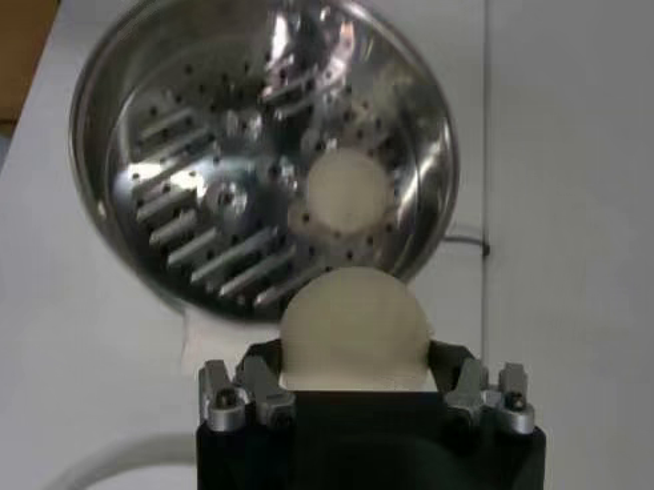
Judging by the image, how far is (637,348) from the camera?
0.60 metres

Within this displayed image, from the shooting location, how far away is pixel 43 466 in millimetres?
428

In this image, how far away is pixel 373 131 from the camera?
43.1cm

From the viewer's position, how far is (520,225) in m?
0.61

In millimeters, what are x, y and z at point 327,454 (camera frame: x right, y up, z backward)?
(0, -63, -131)

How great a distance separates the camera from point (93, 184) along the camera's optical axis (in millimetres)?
318

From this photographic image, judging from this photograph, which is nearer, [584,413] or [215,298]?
[215,298]

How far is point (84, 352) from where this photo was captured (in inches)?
18.12

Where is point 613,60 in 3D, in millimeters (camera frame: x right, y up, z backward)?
(488, 314, -728)

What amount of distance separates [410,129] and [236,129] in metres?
0.17

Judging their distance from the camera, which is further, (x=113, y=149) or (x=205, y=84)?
(x=205, y=84)

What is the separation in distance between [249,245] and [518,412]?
278mm

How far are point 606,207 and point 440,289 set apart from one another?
1.020 ft

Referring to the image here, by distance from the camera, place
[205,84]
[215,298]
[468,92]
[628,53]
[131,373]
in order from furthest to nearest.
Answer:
[628,53], [468,92], [131,373], [205,84], [215,298]

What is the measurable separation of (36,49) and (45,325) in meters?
1.21

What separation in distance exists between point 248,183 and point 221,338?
153 mm

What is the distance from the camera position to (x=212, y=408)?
14.4 centimetres

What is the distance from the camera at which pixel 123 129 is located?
38.3 cm

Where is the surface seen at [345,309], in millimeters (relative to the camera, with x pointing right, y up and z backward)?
(9, -32, -214)

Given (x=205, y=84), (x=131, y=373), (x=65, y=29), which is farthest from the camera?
(x=65, y=29)

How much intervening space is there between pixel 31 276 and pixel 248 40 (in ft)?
1.10

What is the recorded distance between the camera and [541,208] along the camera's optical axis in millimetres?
625
